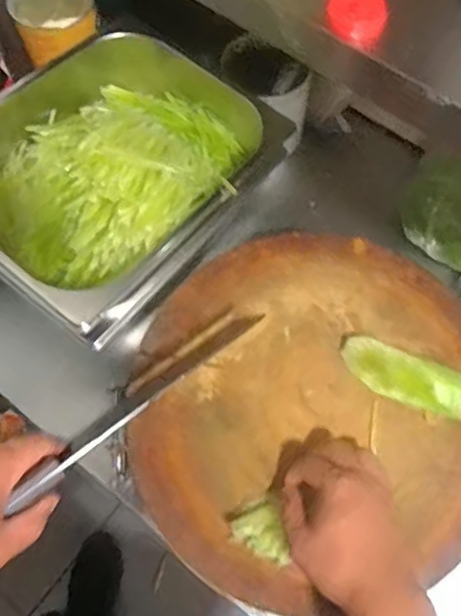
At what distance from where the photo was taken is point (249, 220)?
0.80 meters

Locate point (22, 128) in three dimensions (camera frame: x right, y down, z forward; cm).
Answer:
(-23.7, -20.9, 67.9)

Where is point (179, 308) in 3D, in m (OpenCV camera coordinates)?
(-0.052, -0.002, 0.632)

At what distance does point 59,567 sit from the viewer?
1.34 m

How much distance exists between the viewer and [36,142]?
649mm

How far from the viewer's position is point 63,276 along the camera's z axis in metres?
0.61

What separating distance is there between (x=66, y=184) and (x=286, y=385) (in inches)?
11.94

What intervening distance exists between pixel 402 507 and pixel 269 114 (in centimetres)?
41.3

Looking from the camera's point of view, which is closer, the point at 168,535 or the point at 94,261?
the point at 168,535

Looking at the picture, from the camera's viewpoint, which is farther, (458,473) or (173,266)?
(173,266)

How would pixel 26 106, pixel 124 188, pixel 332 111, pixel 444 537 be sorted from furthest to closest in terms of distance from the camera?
pixel 332 111
pixel 26 106
pixel 124 188
pixel 444 537

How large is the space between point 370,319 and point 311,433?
135mm

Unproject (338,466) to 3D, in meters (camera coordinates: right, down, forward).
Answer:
(0.090, 0.127, 0.489)

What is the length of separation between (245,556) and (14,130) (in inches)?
20.07

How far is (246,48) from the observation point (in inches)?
28.10

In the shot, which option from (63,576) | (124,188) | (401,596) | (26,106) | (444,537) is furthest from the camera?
(63,576)

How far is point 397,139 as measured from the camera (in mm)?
765

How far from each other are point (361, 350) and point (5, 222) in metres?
0.40

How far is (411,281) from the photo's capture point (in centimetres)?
64.0

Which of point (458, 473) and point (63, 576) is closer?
point (458, 473)

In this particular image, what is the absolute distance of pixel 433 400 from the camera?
555 millimetres

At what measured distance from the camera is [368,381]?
591 millimetres

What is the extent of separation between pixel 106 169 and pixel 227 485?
1.081 feet
